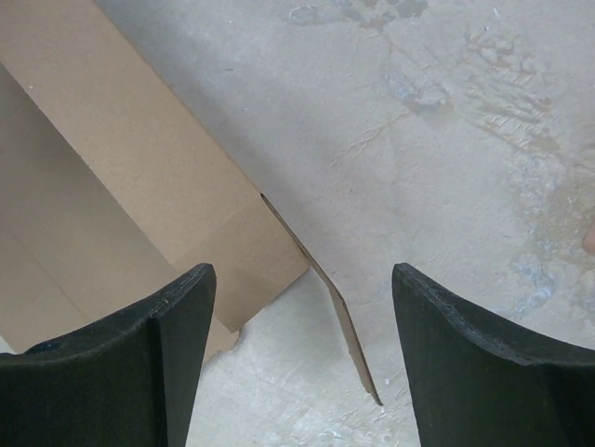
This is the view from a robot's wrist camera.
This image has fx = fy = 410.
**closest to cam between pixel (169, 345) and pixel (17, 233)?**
Going with pixel (169, 345).

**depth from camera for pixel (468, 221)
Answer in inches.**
Maybe 10.4 inches.

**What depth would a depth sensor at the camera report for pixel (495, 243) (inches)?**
It's roughly 10.4 inches from the lens.

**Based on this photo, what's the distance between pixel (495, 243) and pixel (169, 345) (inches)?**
Straight line: 9.1 inches.

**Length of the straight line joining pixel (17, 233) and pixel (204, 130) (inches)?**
The distance is about 7.4 inches.

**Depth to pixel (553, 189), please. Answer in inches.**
10.4 inches, roughly.

